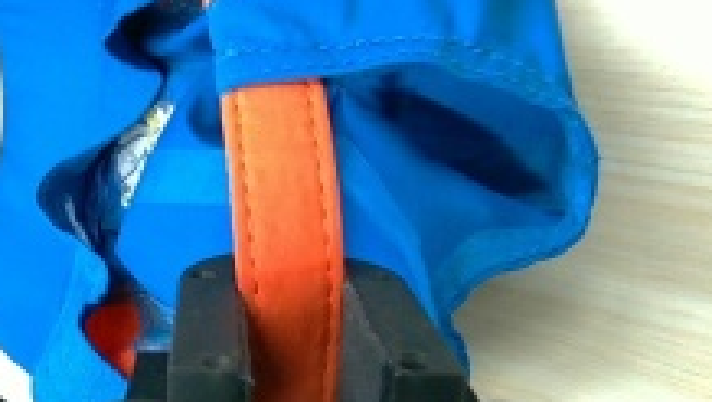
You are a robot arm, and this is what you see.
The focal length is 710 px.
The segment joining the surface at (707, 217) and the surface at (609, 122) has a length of 3 cm.
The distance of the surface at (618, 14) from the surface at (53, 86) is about 18 cm.
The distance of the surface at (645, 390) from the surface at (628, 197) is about 4 cm.
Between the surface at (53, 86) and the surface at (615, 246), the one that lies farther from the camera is the surface at (53, 86).
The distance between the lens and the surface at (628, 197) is 16 cm.
